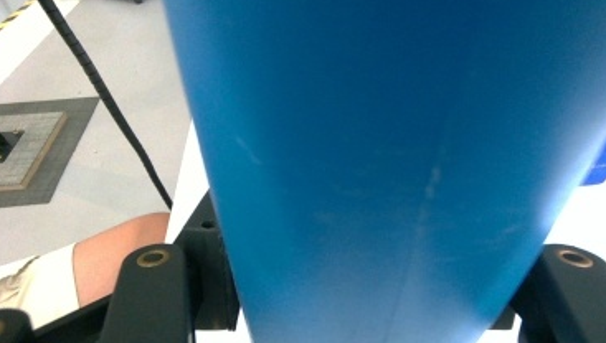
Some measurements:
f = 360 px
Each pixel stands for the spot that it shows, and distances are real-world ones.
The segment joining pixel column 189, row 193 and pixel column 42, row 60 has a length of 79.3 centimeters.
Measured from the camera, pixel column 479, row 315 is 6.6 centimeters away.
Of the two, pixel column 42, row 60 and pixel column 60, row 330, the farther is pixel column 42, row 60.
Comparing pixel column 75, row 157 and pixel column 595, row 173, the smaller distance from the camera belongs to pixel column 595, row 173.
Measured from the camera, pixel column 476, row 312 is 6.4 centimeters away.
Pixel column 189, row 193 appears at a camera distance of 32.0 centimeters.
